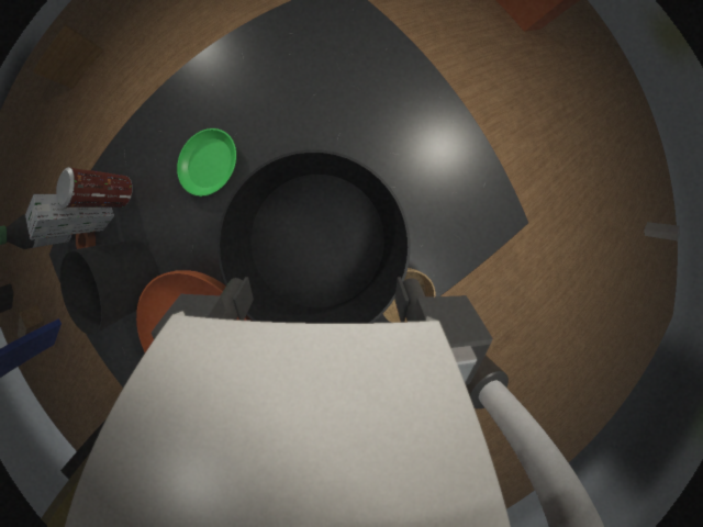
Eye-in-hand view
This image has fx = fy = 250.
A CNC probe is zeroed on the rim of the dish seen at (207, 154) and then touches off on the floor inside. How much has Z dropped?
1 centimeter.
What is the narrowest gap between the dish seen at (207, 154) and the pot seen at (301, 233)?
5 centimeters.
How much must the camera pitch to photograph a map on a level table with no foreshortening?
11 degrees.
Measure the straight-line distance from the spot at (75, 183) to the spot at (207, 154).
20 centimeters.
